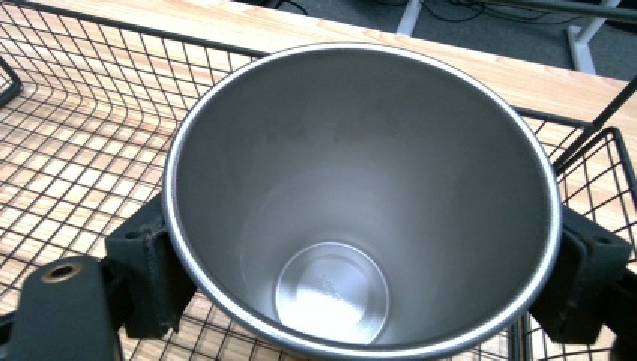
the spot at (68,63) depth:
26.7 cm
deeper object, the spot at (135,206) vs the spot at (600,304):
the spot at (135,206)
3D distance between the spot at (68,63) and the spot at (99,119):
7.9 cm
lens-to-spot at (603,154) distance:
23.3 cm
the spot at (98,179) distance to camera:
20.3 cm
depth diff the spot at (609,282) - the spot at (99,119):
-16.8 cm
